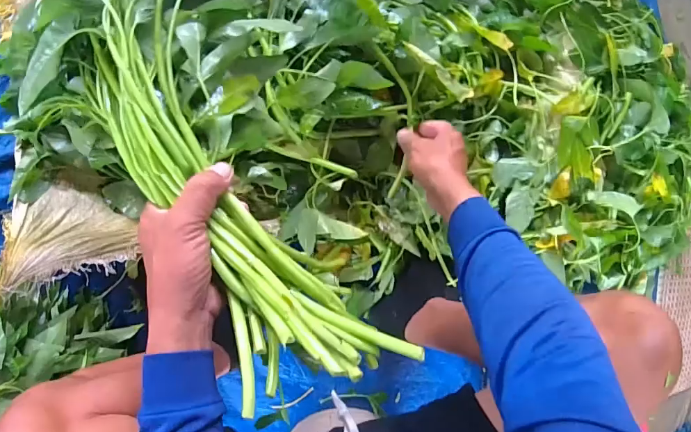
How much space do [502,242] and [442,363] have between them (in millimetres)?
415

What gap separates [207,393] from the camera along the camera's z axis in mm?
312

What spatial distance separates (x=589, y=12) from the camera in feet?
2.07

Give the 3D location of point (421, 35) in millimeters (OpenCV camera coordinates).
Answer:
(108, -264, 575)

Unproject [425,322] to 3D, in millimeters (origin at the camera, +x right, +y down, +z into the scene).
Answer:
(119, 154, 608)

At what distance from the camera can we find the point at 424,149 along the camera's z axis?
519 millimetres

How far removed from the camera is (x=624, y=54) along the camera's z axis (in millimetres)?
580

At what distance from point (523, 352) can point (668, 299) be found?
0.88m

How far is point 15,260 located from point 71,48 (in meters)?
0.29

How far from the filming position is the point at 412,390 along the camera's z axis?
74.9cm

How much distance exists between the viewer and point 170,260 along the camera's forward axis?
1.031 ft

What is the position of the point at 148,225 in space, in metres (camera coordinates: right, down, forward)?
(-0.164, 0.003, 0.333)

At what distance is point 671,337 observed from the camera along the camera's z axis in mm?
318

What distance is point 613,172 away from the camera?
0.65m

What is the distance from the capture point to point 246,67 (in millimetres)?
400

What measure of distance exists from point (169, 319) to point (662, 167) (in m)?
0.75

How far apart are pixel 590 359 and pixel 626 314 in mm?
104
